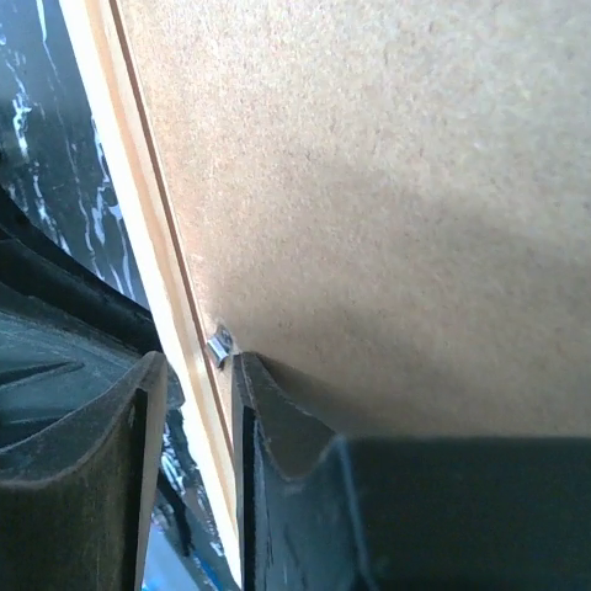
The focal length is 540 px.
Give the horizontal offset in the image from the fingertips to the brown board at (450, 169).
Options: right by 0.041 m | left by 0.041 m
right by 0.041 m
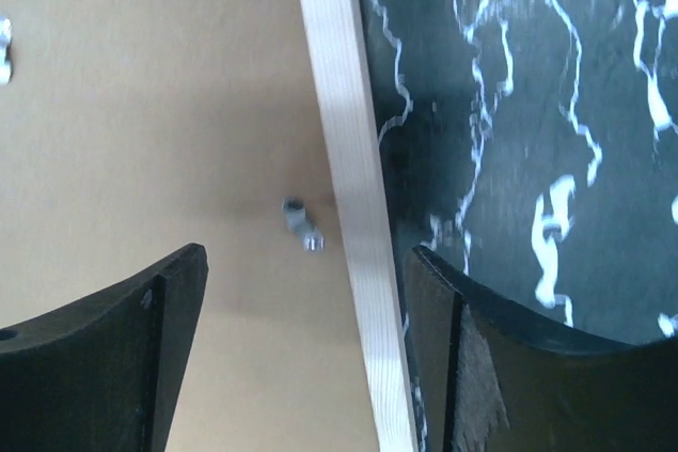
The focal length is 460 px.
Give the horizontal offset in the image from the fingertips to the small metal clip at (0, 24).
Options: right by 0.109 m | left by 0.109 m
left by 0.109 m
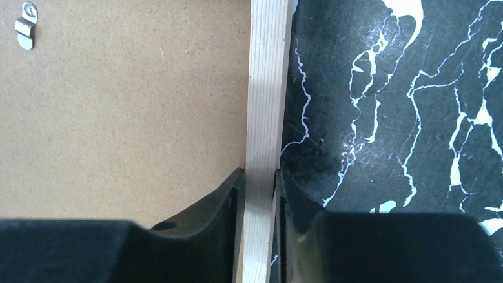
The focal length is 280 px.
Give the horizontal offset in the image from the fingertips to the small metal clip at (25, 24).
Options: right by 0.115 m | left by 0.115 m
left by 0.115 m
